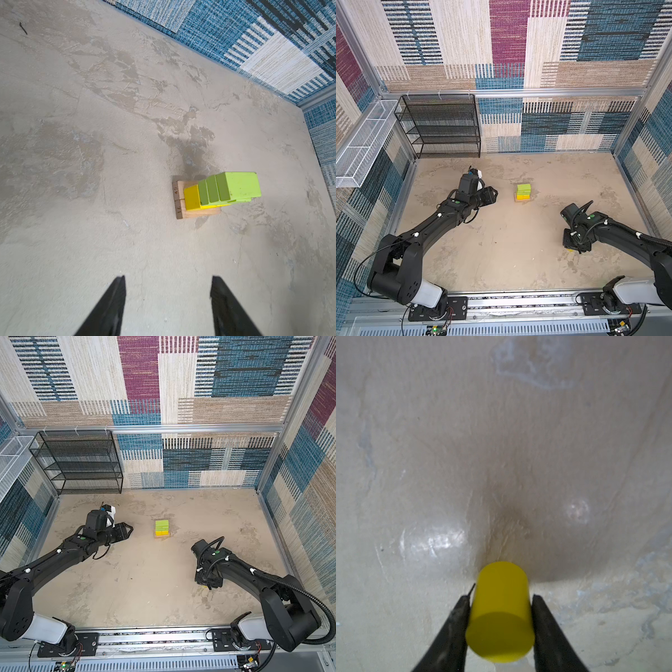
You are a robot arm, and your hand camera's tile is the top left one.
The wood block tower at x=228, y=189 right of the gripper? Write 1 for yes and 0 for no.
1

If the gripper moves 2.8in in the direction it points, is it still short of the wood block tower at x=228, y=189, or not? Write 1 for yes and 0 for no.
1

